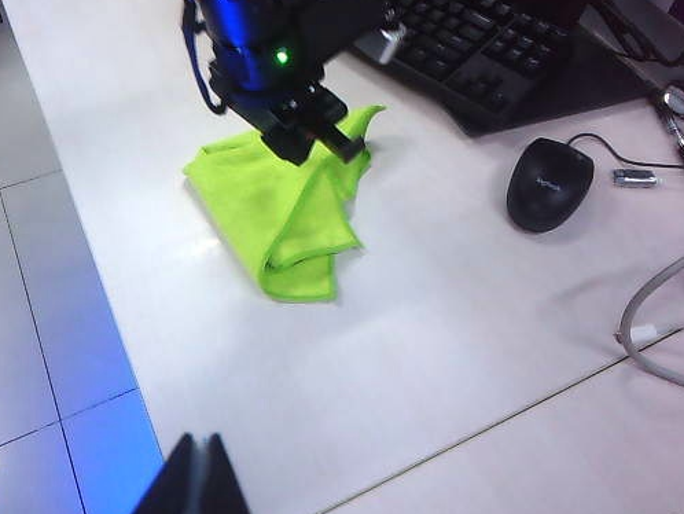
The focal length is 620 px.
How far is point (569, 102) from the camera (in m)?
0.634
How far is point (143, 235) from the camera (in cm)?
53.7
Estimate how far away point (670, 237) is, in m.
0.545
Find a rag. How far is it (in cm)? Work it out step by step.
Location: (285, 215)
Edges: (203, 207), (352, 227)
Size in pixels = sqrt((352 - 203)**2 + (227 - 207)**2) = 150 px
True size ~ 13.0 cm
Distance from the camera = focal length * true size / size in pixels = 620 * 13.0 / 150 = 53.7 cm
